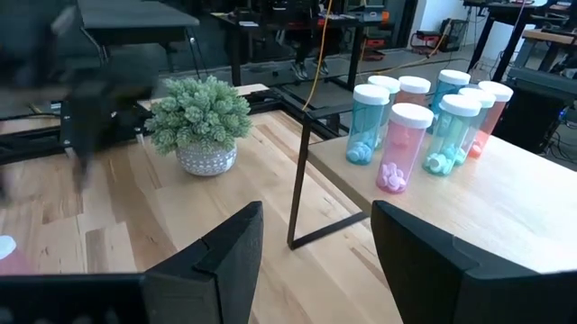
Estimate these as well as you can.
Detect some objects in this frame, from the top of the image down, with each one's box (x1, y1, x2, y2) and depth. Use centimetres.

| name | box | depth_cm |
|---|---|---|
| black desk | [463, 0, 547, 82] | 273.3 |
| green potted plant | [145, 76, 252, 176] | 38.9 |
| pink pill bottle | [395, 76, 431, 106] | 24.2 |
| pink pill bottle | [468, 81, 514, 158] | 23.8 |
| pink pill bottle | [376, 104, 434, 194] | 18.0 |
| pink pill bottle | [0, 236, 32, 275] | 26.6 |

